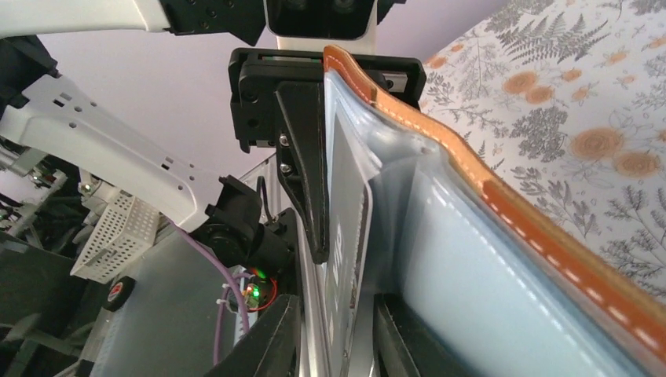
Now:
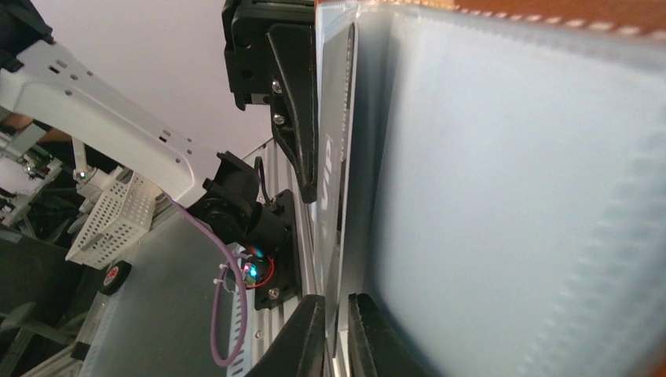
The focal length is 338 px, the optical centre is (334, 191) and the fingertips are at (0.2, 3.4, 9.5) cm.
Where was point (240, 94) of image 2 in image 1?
[245, 140]
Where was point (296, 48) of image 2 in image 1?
[304, 105]
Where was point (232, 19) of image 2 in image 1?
[238, 76]
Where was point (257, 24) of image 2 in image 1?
[264, 82]
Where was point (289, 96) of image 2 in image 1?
[297, 152]
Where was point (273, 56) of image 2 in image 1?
[281, 115]
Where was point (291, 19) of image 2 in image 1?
[299, 76]
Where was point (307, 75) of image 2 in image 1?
[316, 136]
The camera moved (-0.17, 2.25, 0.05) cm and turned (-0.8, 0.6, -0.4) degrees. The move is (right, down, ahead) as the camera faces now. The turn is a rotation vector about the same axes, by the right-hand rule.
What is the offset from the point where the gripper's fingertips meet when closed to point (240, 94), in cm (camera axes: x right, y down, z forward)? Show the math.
Same point in image 1: (245, 140)
Lens distortion: small
Corrected for the turn = (245, 140) rotated by (0.8, -0.6, 0.4) degrees = (241, 134)
Parallax in y = 134 - 94 = 40 px
Pixels from centre = 134 - 191 = -57 px
Depth = (focal length · move down - pixels from centre · move ahead) / parallax = (338 · 2.25 - (-57) · 0.05) / 40 = (760.5 - (-2.85)) / 40 = 763.35 / 40 = 19.1 cm
Right of the camera = (x - centre x) · depth / focal length = (240 - 334) · 19.1 / 338 = -5.3 cm
Down from the camera = (y - centre y) · depth / focal length = (94 - 191) · 19.1 / 338 = -5.5 cm
Offset = (right, down, depth) - fingertips = (-5.3, -5.5, 19.1) - (0.2, 3.4, 9.5) = (-5.5, -8.9, 9.6) cm
Between the fingers? no
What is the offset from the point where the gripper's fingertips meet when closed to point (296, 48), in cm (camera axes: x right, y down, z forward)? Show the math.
Same point in image 1: (304, 105)
Lens distortion: small
Corrected for the turn = (304, 105) rotated by (0.8, -0.6, 0.4) degrees = (301, 100)
Parallax in y = 100 - 48 = 52 px
Pixels from centre = 100 - 191 = -91 px
Depth = (focal length · move down - pixels from centre · move ahead) / parallax = (338 · 2.25 - (-91) · 0.05) / 52 = (760.5 - (-4.55)) / 52 = 765.05 / 52 = 14.7 cm
Right of the camera = (x - centre x) · depth / focal length = (296 - 334) · 14.7 / 338 = -1.7 cm
Down from the camera = (y - centre y) · depth / focal length = (48 - 191) · 14.7 / 338 = -6.2 cm
Offset = (right, down, depth) - fingertips = (-1.7, -6.2, 14.7) - (0.2, 3.4, 9.5) = (-1.9, -9.6, 5.2) cm
Between the fingers? no
